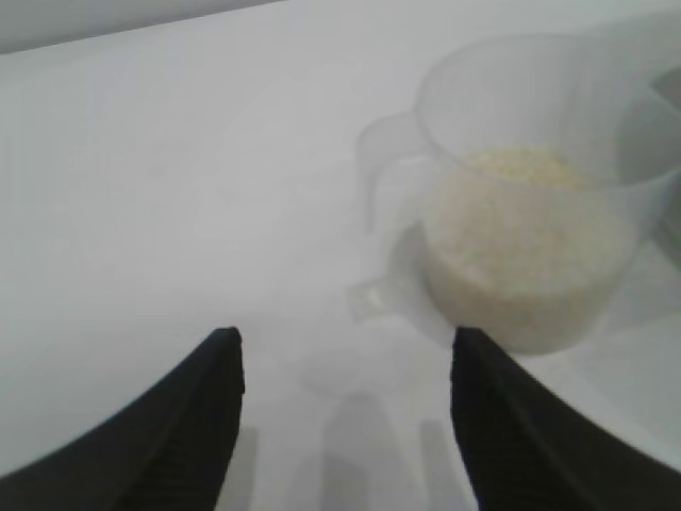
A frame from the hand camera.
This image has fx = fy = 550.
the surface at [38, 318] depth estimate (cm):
21.7
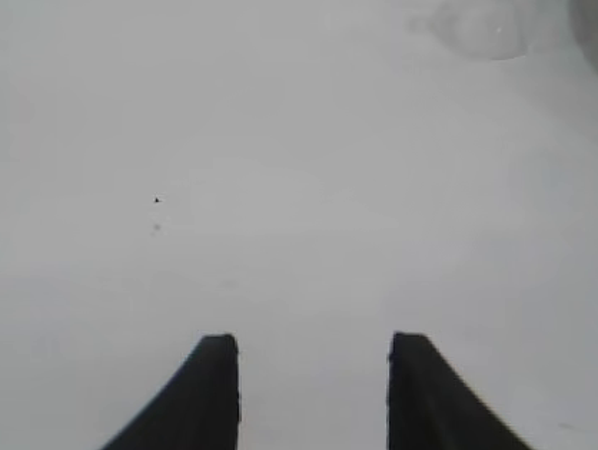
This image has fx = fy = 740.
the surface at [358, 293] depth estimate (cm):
40.0
